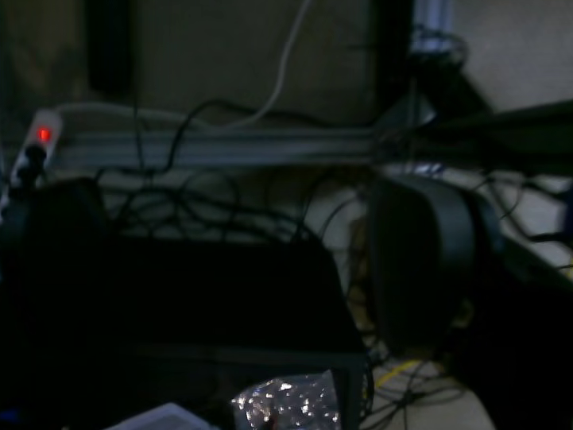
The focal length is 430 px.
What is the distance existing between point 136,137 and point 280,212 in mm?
311

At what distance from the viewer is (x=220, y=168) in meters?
0.84

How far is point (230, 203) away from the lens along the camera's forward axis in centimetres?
85.0

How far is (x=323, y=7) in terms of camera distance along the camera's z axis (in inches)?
30.39

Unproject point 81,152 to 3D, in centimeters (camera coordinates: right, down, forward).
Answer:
(-39.9, -12.2, 81.1)

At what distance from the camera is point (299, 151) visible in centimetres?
81.3

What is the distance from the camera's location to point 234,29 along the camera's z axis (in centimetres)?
77.3

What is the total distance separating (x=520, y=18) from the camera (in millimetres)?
780

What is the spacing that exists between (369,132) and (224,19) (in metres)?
0.33

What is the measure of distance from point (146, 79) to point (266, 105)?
0.23 metres

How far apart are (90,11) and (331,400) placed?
0.74 metres

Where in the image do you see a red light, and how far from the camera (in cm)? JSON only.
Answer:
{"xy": [42, 135], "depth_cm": 73.9}

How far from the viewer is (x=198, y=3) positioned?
30.22 inches

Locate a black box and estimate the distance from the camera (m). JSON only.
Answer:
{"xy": [191, 299], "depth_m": 0.526}

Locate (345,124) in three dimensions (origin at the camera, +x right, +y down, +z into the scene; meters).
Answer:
(0.103, -0.163, 0.802)

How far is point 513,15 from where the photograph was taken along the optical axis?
0.78m
